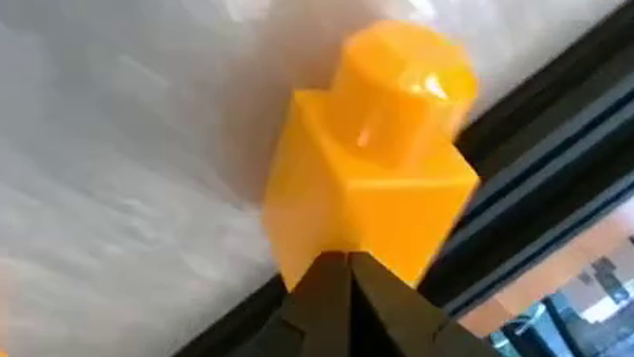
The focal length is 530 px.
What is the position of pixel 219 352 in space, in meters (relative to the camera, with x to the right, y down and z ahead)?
(-0.031, 0.055, 0.164)

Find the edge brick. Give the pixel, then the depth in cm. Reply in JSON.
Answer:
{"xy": [380, 157], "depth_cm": 10.1}

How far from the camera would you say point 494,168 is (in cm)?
14.8

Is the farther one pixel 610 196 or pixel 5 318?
pixel 610 196

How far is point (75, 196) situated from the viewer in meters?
0.108

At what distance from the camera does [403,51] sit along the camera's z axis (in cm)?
9.9

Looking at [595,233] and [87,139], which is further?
[595,233]

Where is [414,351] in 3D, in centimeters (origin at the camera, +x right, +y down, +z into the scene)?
(1.2, 2.1, 6.5)

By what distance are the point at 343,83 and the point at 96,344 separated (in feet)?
0.338

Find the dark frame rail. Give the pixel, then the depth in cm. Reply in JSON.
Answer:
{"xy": [621, 101], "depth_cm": 14.9}

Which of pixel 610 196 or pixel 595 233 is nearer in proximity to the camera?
pixel 610 196

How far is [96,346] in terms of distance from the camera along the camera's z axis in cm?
14.6

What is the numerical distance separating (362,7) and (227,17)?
0.028m

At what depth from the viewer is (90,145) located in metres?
0.101

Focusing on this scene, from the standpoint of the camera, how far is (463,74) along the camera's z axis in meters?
0.101

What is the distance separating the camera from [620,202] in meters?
0.187

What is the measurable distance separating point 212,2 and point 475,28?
6.4 cm

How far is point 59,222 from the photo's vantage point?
11.1cm

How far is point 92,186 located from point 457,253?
11.6 cm
